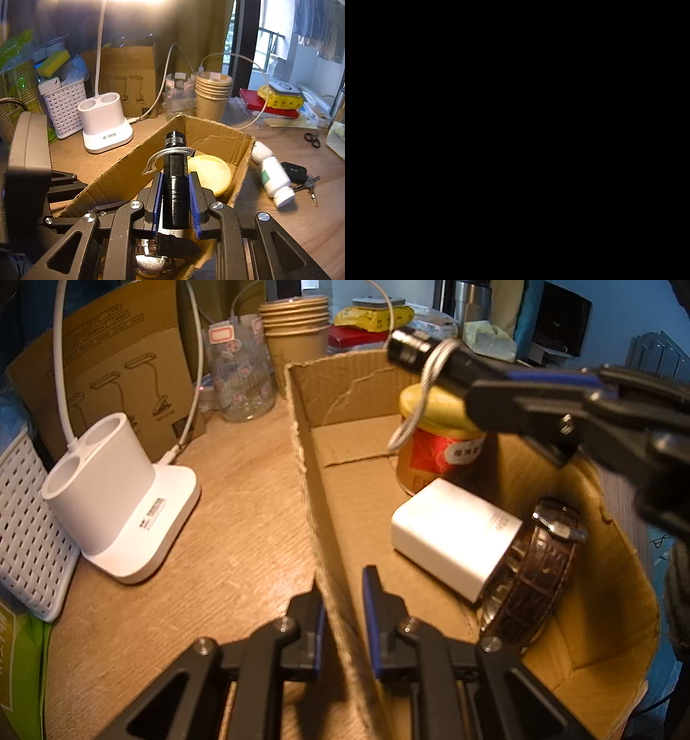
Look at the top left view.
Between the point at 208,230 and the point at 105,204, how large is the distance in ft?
0.47

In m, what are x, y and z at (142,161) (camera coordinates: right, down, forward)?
(-0.040, 0.028, 0.202)

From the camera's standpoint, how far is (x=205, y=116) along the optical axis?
0.30m

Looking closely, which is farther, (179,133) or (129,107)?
(129,107)

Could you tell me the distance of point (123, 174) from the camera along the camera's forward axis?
0.18m

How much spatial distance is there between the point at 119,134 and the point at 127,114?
0.257 ft

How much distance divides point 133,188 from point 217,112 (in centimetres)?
20.9

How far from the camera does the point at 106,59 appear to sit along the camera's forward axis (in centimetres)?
25.6

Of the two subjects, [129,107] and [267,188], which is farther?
[129,107]

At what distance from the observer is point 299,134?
0.31 metres

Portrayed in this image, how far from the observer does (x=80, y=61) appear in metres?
0.28

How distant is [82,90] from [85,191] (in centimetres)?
23.2

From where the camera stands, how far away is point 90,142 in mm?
270

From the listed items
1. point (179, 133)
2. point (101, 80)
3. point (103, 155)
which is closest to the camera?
point (179, 133)

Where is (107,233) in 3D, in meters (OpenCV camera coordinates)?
(-0.035, 0.050, 0.065)

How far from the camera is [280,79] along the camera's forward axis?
165.0cm

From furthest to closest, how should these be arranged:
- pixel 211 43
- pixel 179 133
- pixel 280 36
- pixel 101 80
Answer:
pixel 280 36, pixel 211 43, pixel 101 80, pixel 179 133

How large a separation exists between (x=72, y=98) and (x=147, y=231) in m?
0.31

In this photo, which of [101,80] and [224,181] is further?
[101,80]

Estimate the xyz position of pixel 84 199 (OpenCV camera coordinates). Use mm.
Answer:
(-94, 65, 136)

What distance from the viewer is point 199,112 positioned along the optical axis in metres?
0.31

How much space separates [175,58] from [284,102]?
0.33 m

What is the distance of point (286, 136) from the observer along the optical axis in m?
0.31
